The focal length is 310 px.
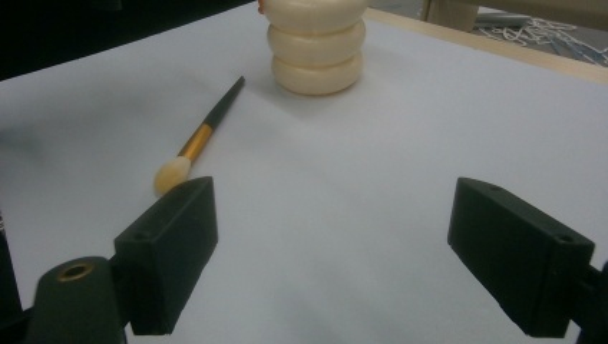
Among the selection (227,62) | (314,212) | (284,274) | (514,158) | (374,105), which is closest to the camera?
(284,274)

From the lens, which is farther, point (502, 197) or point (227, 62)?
point (227, 62)

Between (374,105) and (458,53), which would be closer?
(374,105)

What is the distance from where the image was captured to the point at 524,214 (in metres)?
0.074

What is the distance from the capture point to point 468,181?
0.093 meters

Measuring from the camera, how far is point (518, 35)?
1.852 m

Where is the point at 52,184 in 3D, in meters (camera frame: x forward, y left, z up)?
(0.262, 0.213, -0.010)

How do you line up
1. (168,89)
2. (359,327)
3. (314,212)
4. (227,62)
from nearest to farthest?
(359,327)
(314,212)
(168,89)
(227,62)

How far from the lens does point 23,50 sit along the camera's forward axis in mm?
432

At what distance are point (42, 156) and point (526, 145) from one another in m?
0.433

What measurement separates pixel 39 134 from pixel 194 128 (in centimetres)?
16.1

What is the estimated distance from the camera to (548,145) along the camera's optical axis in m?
0.259

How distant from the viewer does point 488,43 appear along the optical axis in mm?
447

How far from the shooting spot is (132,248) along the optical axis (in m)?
0.064

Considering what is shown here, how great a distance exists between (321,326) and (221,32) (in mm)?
450

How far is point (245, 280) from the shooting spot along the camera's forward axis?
0.191m

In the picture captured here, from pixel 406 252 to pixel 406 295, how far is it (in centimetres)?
2.8

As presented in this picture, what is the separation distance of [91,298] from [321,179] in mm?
201

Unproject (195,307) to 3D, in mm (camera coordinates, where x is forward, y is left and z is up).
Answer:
(181, 63, -79)

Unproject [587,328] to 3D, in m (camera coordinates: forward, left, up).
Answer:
(0.062, -0.056, -0.031)

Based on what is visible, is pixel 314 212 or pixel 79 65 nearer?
pixel 314 212

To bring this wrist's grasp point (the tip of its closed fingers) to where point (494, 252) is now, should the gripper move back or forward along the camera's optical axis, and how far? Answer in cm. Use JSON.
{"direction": "back", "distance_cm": 3.1}

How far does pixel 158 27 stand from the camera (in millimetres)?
517

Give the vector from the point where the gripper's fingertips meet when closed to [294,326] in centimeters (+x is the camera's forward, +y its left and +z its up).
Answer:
(5.8, 1.4, -7.8)

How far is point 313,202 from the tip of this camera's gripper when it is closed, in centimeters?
12.0

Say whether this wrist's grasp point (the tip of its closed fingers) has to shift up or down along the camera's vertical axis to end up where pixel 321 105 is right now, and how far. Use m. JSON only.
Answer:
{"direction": "up", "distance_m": 0.076}
